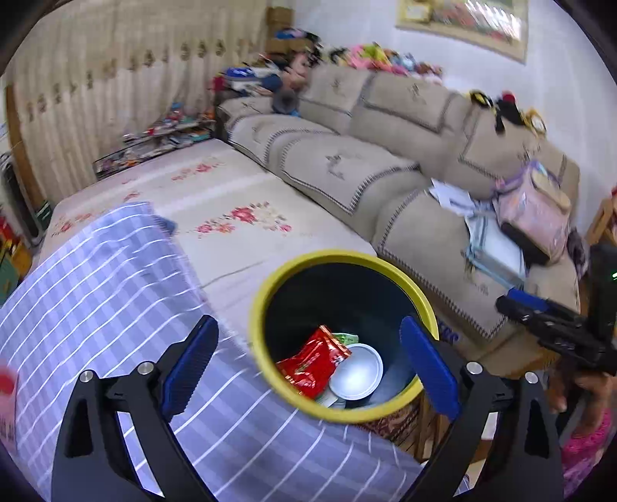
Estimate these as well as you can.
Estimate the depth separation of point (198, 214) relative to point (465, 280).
46.3 centimetres
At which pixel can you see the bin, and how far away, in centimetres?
(347, 270), 34.7 centimetres
